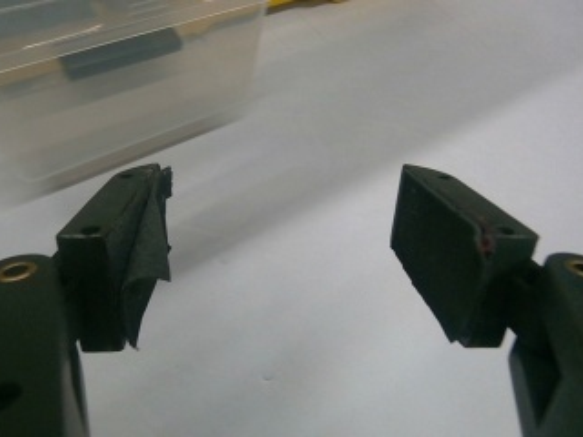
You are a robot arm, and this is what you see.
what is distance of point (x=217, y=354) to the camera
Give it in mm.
163 mm
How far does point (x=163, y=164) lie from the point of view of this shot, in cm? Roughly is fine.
20 cm
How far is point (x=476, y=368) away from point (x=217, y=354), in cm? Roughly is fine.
12 cm
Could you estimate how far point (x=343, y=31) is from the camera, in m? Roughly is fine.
0.29 m
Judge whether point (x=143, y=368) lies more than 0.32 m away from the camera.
No
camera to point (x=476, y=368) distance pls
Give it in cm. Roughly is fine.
19 cm
